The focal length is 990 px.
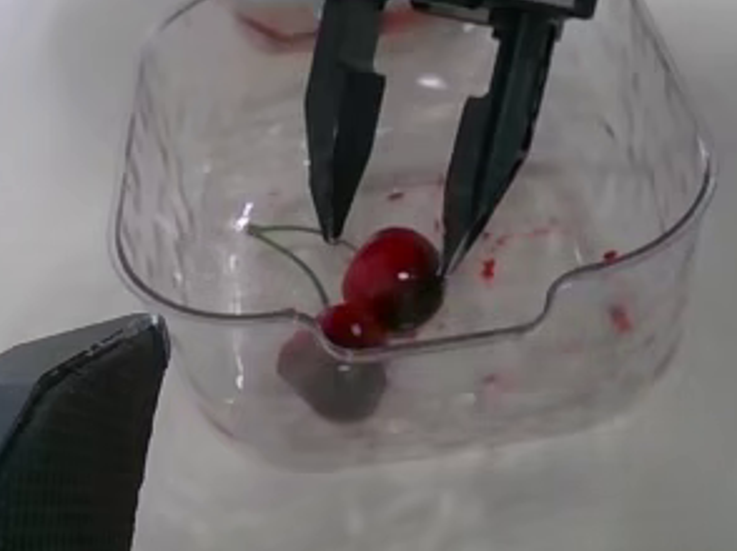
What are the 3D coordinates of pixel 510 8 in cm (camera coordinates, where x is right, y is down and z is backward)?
(3.6, -6.8, -25.0)

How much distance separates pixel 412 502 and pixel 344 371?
39 mm

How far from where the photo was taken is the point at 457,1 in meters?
0.243

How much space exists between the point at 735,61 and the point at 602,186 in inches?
3.63

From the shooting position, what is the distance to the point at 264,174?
34.9 centimetres

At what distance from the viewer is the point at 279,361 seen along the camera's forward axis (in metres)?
0.258

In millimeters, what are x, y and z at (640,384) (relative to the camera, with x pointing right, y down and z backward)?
(77, 31, -274)

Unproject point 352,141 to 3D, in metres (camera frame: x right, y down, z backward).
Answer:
(-0.004, -0.039, -0.287)

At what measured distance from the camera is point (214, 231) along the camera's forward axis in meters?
0.330

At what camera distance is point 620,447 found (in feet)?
0.861

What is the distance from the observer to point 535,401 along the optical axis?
0.274 metres

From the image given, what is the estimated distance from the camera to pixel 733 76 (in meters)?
0.365

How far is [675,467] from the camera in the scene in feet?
0.840

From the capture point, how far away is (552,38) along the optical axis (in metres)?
0.267

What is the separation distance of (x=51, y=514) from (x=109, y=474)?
0.012 meters

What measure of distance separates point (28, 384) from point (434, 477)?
199 millimetres

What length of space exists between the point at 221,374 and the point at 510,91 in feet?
0.359
